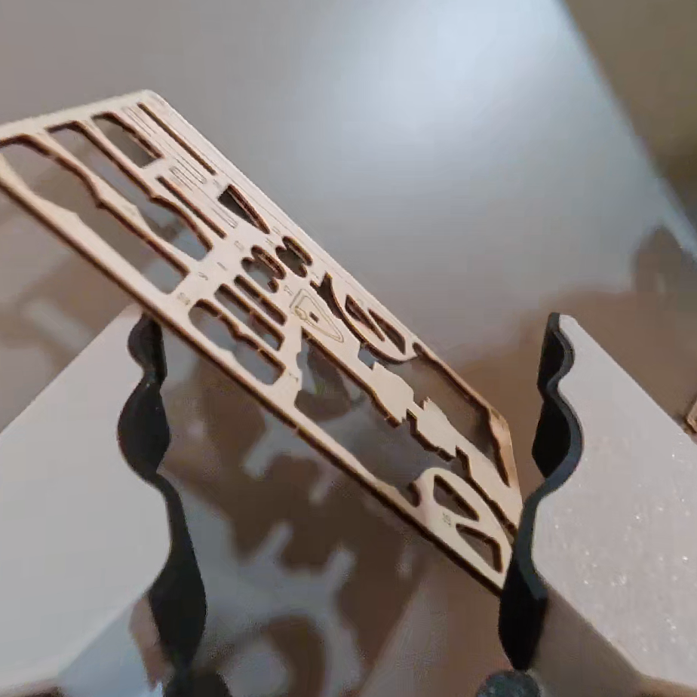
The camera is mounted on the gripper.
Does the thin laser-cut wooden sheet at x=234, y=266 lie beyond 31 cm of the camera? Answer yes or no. no
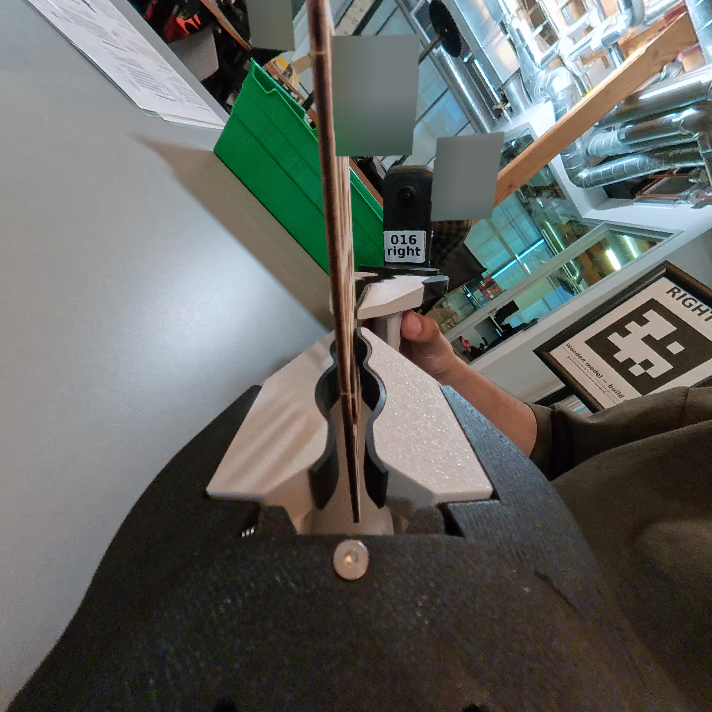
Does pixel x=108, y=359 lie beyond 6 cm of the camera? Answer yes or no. yes
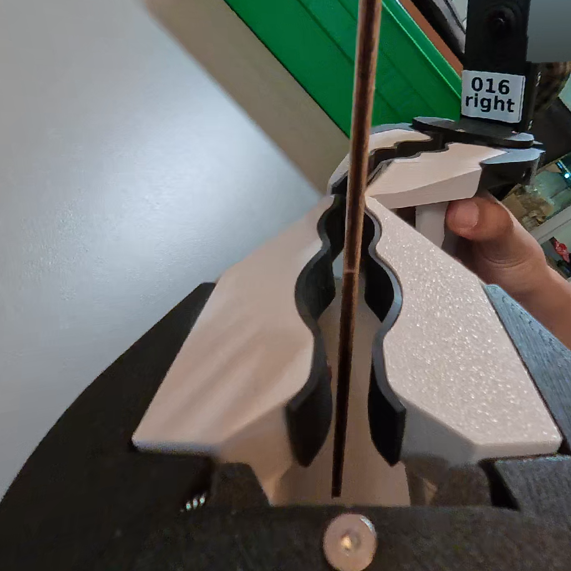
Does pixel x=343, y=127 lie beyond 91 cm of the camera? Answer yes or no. no
